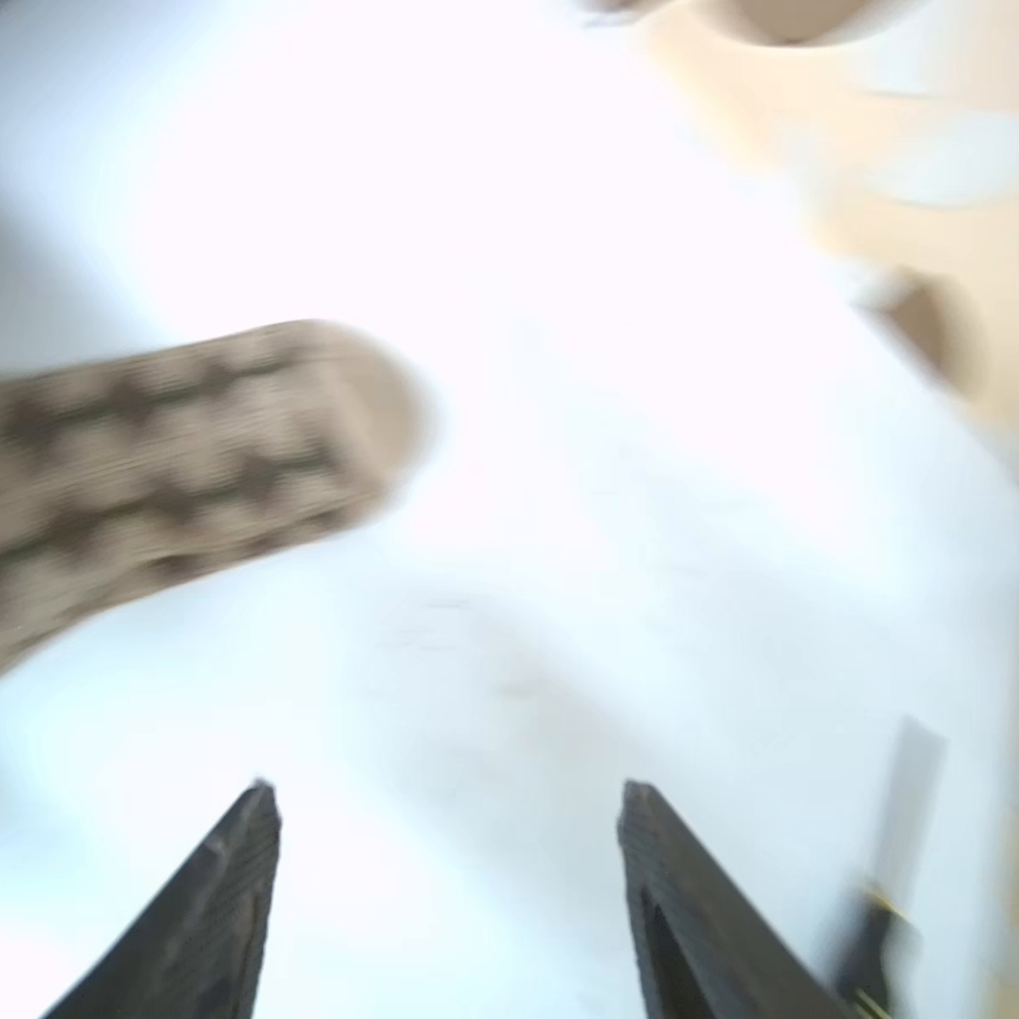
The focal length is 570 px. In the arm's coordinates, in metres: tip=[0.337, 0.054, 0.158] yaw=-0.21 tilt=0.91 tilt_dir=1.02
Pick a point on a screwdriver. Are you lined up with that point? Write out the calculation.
Screwdriver: at (862, 974)
Where the gripper would land if lowered vertically: (296, 770)
Error right in the image ≈ 0.243 m
Error up in the image ≈ -0.082 m
Image right, in the arm's axes = (cos(yaw), sin(yaw)) = (cos(-0.21), sin(-0.21)) = (0.978, -0.208)
Image up, in the arm's axes = (-sin(yaw), cos(yaw)) = (0.208, 0.978)
Move = error right · image right + error up · image up = 0.243 · (0.978, -0.208) + (-0.082) · (0.208, 0.978) = (0.221, -0.131) m
Goal = tip + move = (0.337, 0.054) + (0.221, -0.131) = (0.558, -0.077) m
Length of the move = √(0.221² + (-0.131)²) = 0.257 m
Lined up (within 0.02 m)? 0.257 ≥ 0.02, so no
